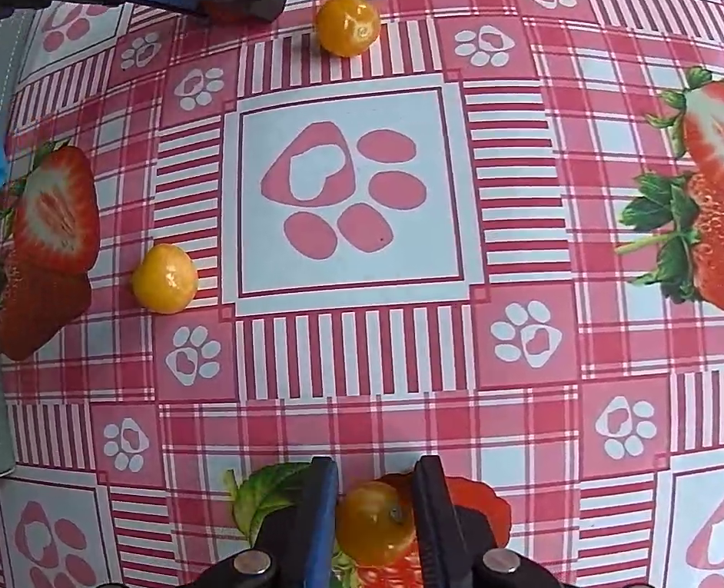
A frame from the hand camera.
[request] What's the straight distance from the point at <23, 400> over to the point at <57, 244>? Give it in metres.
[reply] 0.062 m
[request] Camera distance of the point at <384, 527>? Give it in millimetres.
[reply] 112 mm
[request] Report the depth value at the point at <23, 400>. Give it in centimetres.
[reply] 14.7 cm
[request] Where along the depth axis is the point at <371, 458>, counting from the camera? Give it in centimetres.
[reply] 12.7 cm
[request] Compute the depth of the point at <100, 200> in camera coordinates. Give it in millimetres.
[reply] 152 mm
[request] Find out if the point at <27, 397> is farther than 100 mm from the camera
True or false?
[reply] True
